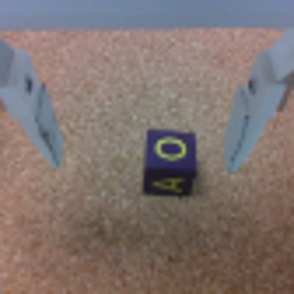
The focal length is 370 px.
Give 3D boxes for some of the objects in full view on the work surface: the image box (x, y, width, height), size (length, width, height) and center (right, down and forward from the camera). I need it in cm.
1. purple letter cube: [144, 130, 52, 66]; [3.5, 3.5, 3.5]; [1.5, 1.3, 26.7] cm

